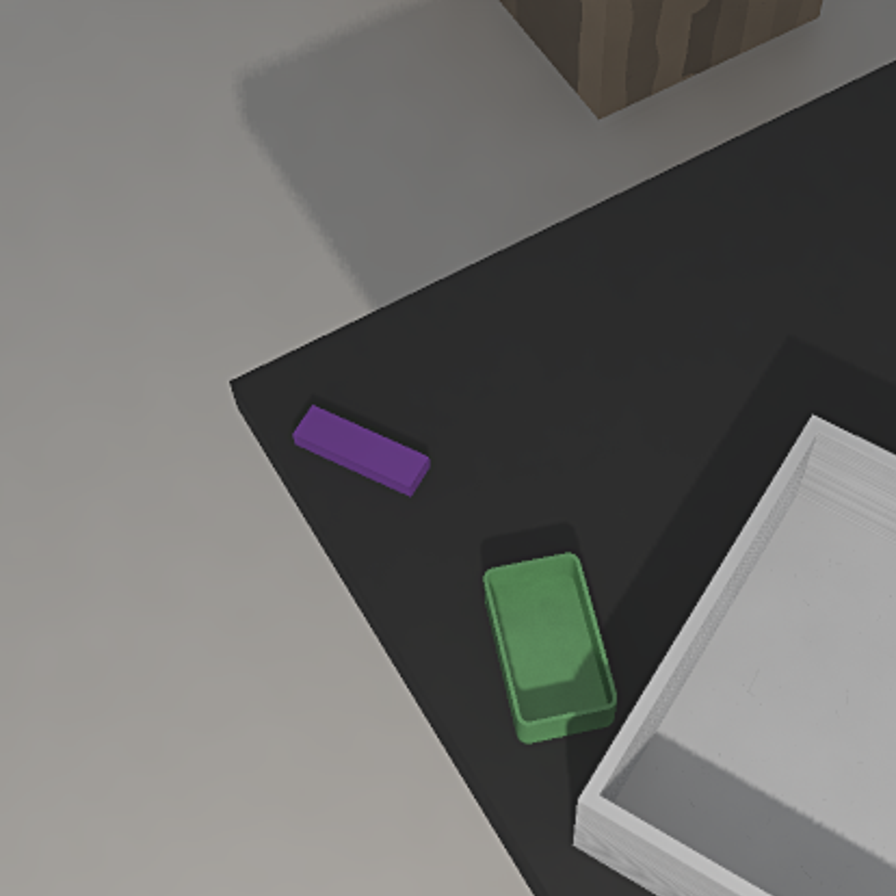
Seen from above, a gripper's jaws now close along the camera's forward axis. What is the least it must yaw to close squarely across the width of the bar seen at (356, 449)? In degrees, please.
28°.
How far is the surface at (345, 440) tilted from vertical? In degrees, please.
90°.
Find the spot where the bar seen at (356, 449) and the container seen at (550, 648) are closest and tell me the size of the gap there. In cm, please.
6.5 cm.
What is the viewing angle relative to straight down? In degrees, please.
31°.
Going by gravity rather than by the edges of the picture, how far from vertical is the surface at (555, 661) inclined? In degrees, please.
90°.
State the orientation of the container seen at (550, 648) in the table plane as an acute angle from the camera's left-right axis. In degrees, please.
79°.
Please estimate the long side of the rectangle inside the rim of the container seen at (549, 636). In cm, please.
7.6 cm.
